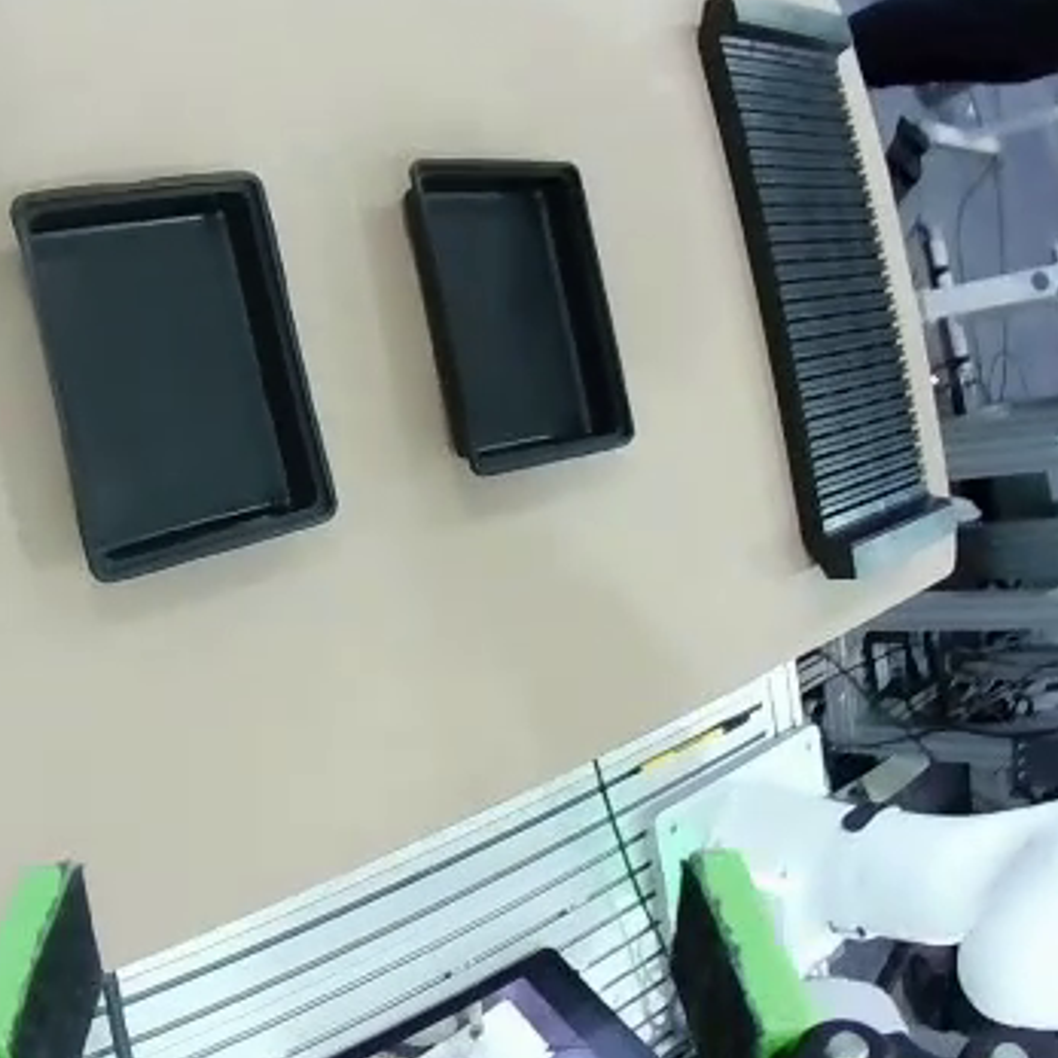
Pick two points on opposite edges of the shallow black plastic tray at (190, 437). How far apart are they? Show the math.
Real span ≈ 19.1 cm
Opposite edges: (134, 184), (216, 553)
Span in pixels = √((216 − 134)² + (553 − 184)²) = 378 px
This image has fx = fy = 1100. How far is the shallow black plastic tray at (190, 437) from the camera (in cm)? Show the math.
Distance from the camera = focal length × real span / span in pixels = 1100 × 19.1 / 378 = 55.6 cm
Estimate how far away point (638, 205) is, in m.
0.75
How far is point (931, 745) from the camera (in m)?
1.95
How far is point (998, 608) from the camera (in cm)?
176.5
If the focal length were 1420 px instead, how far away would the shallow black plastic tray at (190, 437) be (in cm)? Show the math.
Distance from the camera = focal length × real span / span in pixels = 1420 × 19.1 / 378 = 71.8 cm
